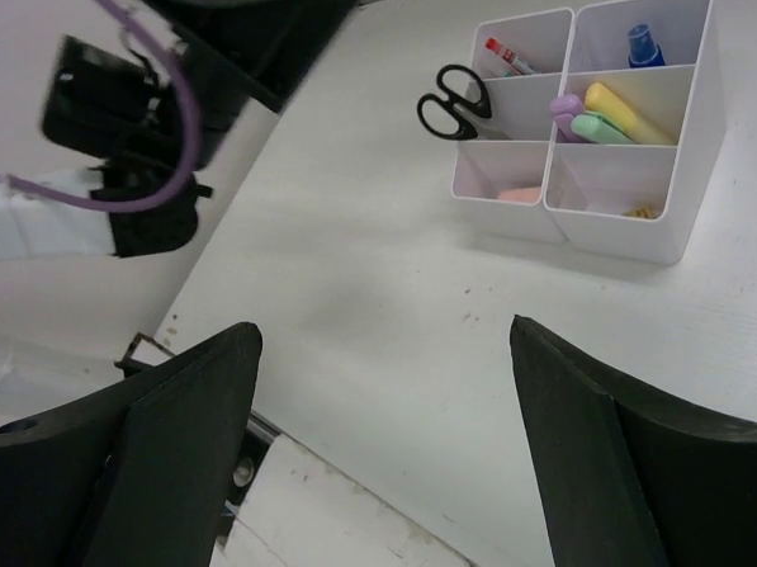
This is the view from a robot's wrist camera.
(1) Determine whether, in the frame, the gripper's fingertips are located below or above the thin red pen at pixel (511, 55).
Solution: The gripper's fingertips appear below the thin red pen at pixel (511, 55) in the frame.
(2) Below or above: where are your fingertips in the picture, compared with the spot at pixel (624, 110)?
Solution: In the picture, the fingertips are below the spot at pixel (624, 110).
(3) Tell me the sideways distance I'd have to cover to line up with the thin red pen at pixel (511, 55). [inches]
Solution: My estimate is 4.1 inches to the right.
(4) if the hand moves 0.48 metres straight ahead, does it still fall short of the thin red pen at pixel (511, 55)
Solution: No.
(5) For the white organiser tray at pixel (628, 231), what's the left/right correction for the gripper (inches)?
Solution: 6.9 inches to the right.
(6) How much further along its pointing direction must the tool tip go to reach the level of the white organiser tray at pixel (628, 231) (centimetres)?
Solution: I'd say 17.6 centimetres.
